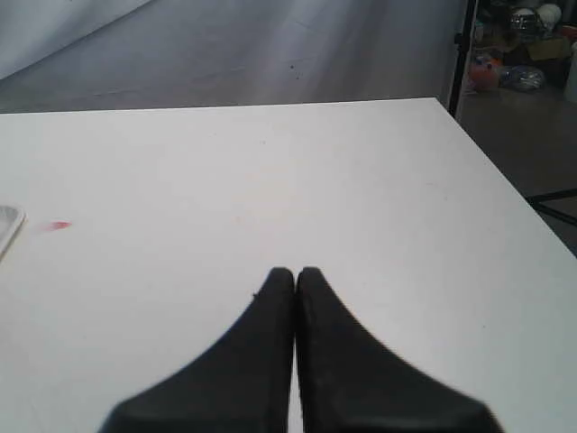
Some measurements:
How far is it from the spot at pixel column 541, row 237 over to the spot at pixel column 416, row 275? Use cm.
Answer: Roughly 13.6cm.
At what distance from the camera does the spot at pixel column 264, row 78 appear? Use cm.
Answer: Roughly 119.9cm.
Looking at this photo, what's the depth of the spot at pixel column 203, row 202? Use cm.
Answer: Roughly 47.7cm.
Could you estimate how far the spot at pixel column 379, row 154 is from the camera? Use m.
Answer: Roughly 0.560m.
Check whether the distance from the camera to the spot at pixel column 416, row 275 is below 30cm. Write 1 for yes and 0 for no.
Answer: 0
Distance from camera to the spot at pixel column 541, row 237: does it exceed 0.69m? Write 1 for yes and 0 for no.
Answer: 0
